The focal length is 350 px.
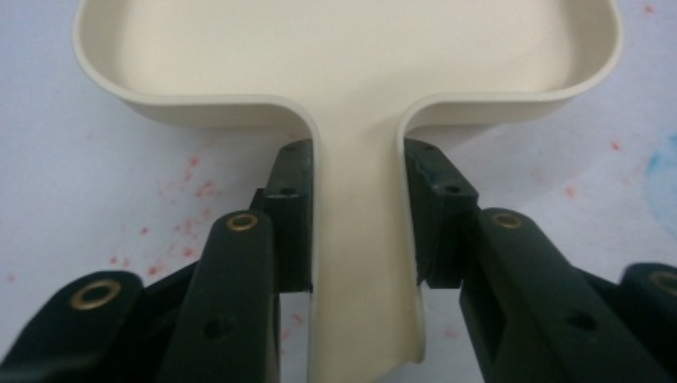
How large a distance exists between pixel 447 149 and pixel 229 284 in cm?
11.5

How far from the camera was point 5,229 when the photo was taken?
146 mm

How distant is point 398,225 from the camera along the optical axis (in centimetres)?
9.7

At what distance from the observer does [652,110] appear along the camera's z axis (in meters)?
0.147

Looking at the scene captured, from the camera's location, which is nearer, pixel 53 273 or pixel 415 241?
pixel 415 241

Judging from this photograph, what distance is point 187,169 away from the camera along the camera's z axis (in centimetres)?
14.9

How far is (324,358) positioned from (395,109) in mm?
77

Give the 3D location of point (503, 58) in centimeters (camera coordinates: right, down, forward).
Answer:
(5.6, -4.5, 11.7)

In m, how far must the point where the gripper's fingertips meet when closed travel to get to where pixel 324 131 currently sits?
0.017

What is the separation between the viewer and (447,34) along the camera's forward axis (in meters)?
0.121

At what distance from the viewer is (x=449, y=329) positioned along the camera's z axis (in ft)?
0.422

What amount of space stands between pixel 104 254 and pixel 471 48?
162 mm

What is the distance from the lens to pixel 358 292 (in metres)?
0.094

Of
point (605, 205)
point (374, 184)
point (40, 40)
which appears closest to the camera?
point (374, 184)

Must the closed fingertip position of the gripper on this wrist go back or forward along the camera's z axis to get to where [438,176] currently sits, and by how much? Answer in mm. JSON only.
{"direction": "back", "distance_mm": 27}

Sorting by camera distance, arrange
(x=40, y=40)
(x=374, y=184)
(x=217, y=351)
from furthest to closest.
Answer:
(x=40, y=40) → (x=374, y=184) → (x=217, y=351)

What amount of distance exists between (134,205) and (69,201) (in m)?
0.029

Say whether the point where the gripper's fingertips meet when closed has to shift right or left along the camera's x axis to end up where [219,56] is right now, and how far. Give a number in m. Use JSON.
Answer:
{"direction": "left", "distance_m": 0.045}

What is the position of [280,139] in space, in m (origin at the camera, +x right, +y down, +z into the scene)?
(-0.025, -0.023, 0.150)

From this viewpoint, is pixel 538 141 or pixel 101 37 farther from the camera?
pixel 538 141

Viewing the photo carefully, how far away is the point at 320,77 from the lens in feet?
0.381

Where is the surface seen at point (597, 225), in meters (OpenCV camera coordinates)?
(0.103, 0.013, 0.136)

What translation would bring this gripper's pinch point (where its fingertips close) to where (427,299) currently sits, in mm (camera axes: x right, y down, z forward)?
(29, 45, 23)

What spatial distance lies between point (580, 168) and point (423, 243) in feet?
0.336

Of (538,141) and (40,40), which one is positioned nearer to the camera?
(538,141)

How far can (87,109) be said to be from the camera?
158mm

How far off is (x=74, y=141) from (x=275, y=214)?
0.135 m
